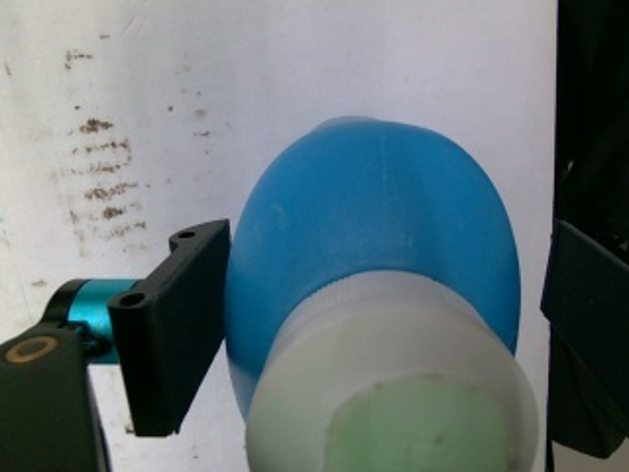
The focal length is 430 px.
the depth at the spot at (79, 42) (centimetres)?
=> 22.0 centimetres
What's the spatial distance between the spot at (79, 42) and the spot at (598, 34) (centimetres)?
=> 29.1 centimetres
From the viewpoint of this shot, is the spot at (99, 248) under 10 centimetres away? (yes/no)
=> No
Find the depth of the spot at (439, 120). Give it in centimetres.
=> 21.8 centimetres
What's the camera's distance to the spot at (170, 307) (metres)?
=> 0.077 metres
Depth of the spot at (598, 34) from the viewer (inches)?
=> 9.6 inches
